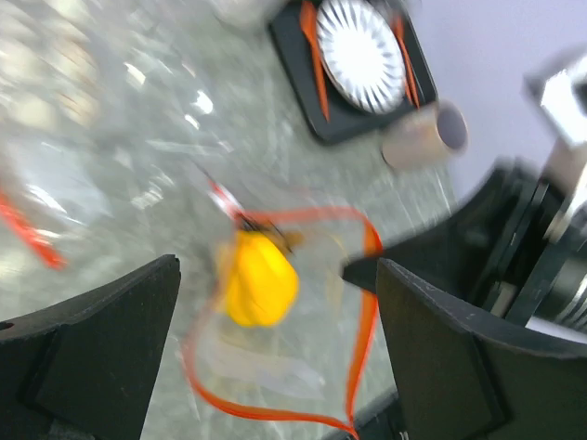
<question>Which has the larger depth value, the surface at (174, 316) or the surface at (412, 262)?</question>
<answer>The surface at (174, 316)</answer>
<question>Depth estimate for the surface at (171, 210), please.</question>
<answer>Approx. 426 millimeters</answer>
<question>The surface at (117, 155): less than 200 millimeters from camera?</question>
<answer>No</answer>
